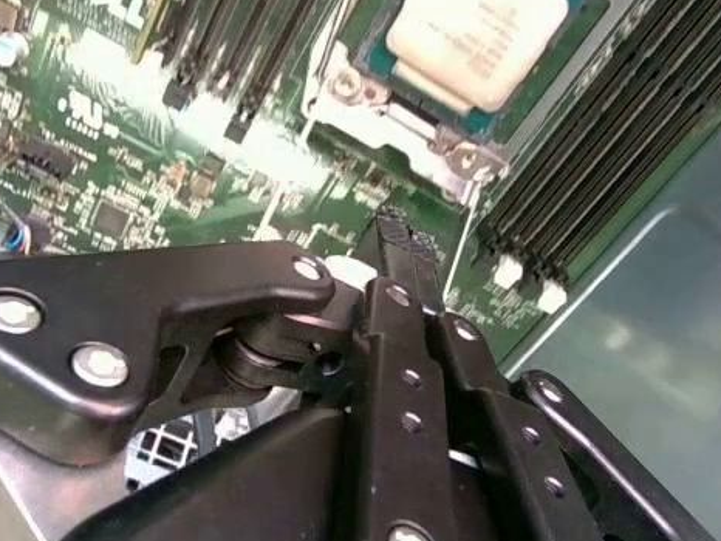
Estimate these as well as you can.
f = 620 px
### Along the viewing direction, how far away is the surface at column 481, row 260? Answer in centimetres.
Depth: 21.2 cm.

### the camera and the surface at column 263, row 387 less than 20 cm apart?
Yes

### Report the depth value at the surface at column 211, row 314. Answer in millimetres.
Around 94 mm.

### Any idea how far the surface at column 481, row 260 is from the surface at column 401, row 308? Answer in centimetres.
About 9.9 cm apart.

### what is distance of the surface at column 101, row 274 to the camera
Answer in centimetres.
Roughly 8.4 cm from the viewpoint.

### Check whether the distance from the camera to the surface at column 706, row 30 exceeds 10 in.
No

